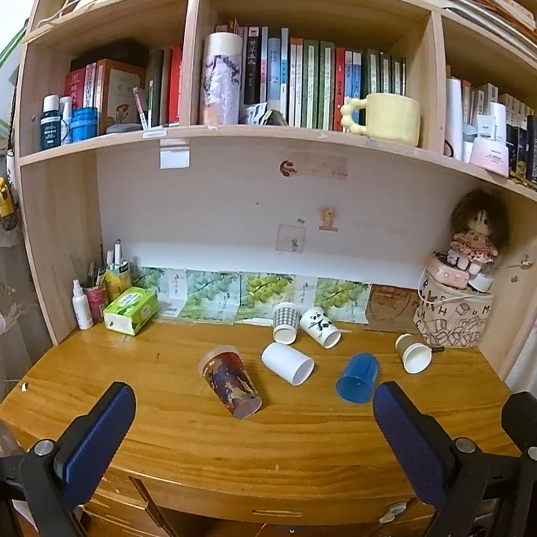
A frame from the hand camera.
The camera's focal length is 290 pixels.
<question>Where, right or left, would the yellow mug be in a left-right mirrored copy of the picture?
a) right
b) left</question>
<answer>b) left</answer>
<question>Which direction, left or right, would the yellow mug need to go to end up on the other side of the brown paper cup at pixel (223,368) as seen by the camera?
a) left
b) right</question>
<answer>a) left</answer>
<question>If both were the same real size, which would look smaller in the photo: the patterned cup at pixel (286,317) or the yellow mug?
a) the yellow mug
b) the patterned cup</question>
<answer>b) the patterned cup</answer>
